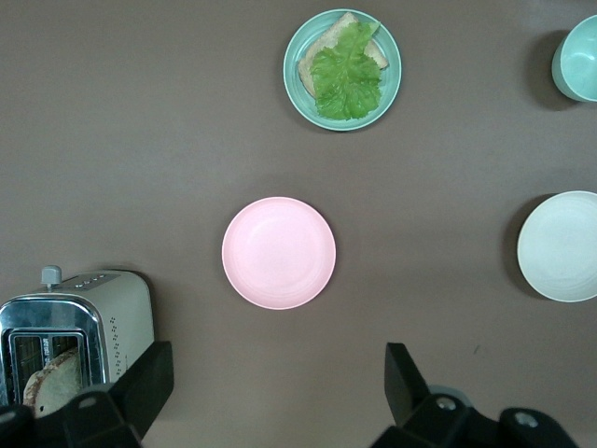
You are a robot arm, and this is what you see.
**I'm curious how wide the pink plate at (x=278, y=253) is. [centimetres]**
20.3 cm

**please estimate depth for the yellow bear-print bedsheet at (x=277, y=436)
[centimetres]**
can't see any yellow bear-print bedsheet

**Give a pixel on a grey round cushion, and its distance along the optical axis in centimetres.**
no grey round cushion visible

